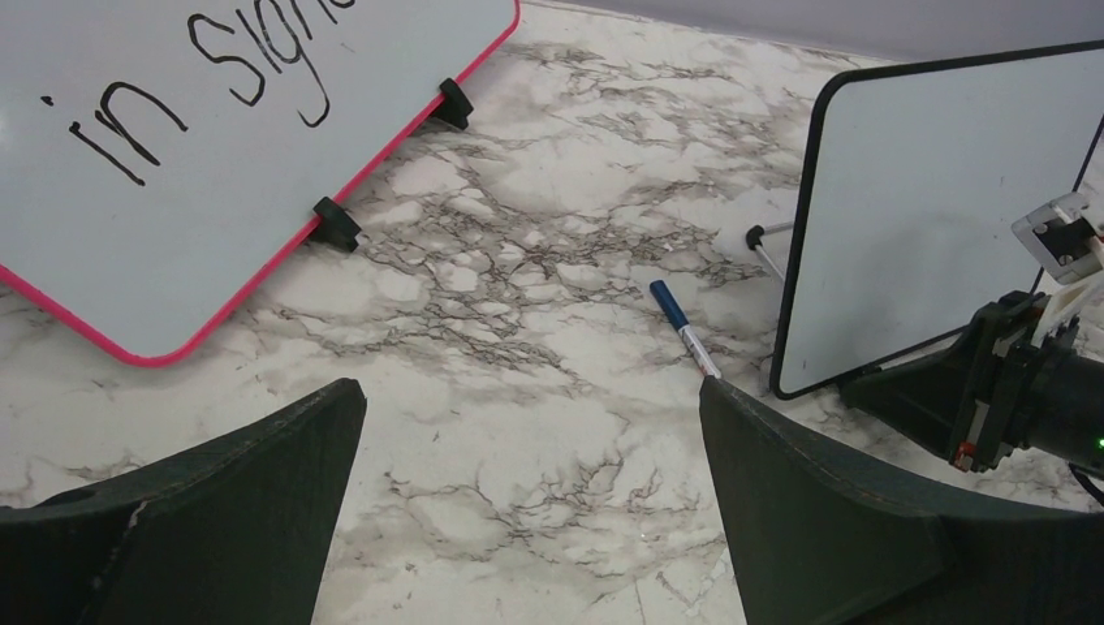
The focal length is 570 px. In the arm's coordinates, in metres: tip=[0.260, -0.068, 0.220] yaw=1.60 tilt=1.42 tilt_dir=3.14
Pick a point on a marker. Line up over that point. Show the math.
Marker: at (660, 292)
Going straight down, the gripper lands at: (467, 535)
Error right in the image: about 0.132 m
Error up in the image: about 0.178 m
Image right, in the arm's axes = (cos(yaw), sin(yaw)) = (cos(1.60), sin(1.60)) = (-0.029, 1.000)
Image up, in the arm's axes = (-sin(yaw), cos(yaw)) = (-1.000, -0.029)
Move = error right * image right + error up * image up = 0.132 * (-0.029, 1.000) + 0.178 * (-1.000, -0.029) = (-0.182, 0.127) m
Goal = tip + move = (0.260, -0.068) + (-0.182, 0.127) = (0.078, 0.059) m
Distance to move = sqrt((-0.182)^2 + 0.127^2) = 0.222 m
Already lined up (within 0.02 m)? 0.222 >= 0.02, so no
